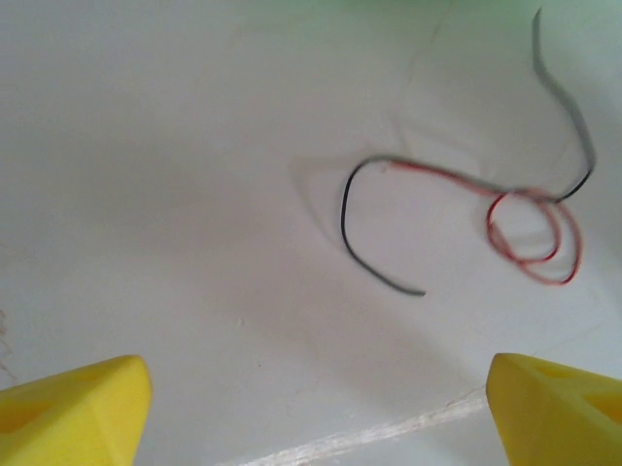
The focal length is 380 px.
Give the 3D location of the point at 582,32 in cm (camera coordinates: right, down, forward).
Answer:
(27.9, -20.6, 39.0)

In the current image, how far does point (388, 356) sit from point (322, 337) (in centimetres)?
5.5

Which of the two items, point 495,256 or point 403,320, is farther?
point 495,256

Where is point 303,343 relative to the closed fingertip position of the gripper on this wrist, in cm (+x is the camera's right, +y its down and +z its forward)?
(-0.8, 5.0, 19.9)

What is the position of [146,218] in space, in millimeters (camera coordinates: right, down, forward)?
(-126, -10, 290)

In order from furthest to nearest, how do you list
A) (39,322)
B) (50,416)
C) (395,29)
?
(395,29), (39,322), (50,416)

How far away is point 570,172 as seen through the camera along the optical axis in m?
0.359

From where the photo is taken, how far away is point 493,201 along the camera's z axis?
0.340 m

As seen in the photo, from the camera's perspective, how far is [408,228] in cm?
32.3

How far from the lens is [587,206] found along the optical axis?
1.165 feet

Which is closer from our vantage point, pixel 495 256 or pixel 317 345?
pixel 317 345

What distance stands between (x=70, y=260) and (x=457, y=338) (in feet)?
1.002

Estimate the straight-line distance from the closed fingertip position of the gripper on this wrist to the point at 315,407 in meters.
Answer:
0.216

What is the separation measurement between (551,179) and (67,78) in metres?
0.427

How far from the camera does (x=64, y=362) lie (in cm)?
26.5

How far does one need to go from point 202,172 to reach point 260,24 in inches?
5.70

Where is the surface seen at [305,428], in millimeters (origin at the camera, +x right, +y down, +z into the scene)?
(-4, 146, 283)

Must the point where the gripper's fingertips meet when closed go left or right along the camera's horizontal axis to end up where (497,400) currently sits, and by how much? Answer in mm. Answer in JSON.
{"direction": "right", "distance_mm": 43}

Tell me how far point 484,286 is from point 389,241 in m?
0.092

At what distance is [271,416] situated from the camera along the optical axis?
0.280 meters

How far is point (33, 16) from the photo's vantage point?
0.303 metres

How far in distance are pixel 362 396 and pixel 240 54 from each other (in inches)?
11.74

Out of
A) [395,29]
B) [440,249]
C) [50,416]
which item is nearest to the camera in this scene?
[50,416]

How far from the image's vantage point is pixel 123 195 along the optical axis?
290 mm

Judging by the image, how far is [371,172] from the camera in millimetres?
326

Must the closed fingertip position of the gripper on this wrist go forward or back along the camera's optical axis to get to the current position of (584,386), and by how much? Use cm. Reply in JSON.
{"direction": "back", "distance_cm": 2.1}

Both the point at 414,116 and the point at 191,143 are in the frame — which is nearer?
the point at 191,143
